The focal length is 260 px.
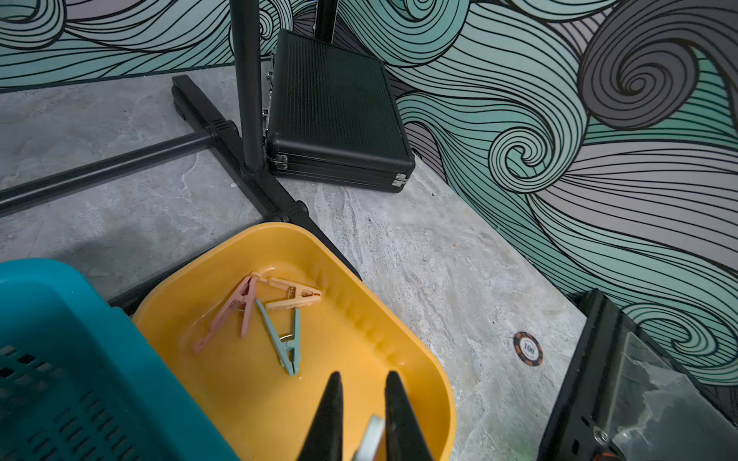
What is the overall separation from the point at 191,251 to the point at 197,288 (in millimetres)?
81

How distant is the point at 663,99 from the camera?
305mm

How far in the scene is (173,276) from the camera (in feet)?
0.665

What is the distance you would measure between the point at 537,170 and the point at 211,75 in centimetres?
57.9

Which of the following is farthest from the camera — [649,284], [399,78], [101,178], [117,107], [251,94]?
[399,78]

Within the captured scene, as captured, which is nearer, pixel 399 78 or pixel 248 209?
pixel 248 209

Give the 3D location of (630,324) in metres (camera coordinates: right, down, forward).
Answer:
(0.430, 0.134, 0.415)

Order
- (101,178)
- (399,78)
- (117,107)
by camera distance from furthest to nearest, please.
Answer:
(399,78) > (117,107) > (101,178)

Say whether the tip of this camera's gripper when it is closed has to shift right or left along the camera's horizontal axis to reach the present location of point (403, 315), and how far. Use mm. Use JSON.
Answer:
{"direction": "right", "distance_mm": 48}

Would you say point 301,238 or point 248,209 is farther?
point 248,209

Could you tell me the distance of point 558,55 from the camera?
1.151 ft

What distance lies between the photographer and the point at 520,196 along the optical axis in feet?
1.514

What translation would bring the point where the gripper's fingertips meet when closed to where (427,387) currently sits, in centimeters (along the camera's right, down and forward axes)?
(5.9, 8.3, 14.7)

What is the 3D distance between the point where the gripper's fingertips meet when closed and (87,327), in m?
0.165

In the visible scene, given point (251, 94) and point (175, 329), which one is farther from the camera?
point (251, 94)

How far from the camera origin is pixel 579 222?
0.417m

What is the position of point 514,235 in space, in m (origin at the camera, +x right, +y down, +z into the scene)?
(0.289, 0.001, 0.498)

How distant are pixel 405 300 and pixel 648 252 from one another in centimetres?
36.7

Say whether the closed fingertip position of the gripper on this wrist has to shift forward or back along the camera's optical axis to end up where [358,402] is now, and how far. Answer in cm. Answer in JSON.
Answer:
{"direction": "back", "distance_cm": 1.8}

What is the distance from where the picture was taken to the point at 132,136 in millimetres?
345

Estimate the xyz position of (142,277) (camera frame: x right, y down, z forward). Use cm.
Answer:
(-22.4, 3.9, 26.1)

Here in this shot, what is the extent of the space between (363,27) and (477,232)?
0.453m

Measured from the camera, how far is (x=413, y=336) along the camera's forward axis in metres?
0.237

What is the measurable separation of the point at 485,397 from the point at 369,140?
336mm

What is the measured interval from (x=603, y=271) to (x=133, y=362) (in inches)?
23.29

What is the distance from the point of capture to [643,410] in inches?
13.02

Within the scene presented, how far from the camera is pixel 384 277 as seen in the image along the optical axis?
338 millimetres
